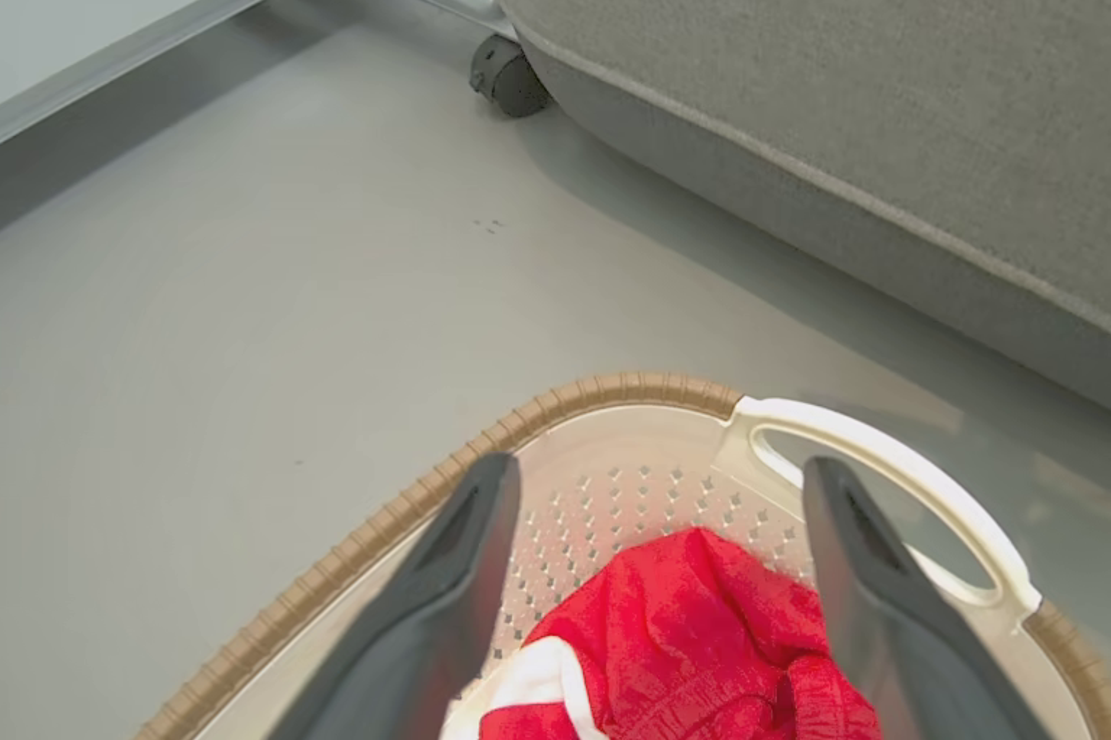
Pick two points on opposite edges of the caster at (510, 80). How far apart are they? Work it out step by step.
Physical span ~ 6.2 cm
Edges: (478, 48), (539, 109)
Span in the image = sqrt((539 - 478)**2 + (109 - 48)**2) = 86 px
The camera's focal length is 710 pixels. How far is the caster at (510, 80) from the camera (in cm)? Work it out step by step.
Distance = focal length * physical span / span in the image = 710 * 6.2 / 86 = 51.2 cm
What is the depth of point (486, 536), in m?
0.09
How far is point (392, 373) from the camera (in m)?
0.43
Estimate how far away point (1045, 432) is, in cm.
43.4
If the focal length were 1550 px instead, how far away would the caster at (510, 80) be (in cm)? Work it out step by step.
Distance = focal length * physical span / span in the image = 1550 * 6.2 / 86 = 111.7 cm
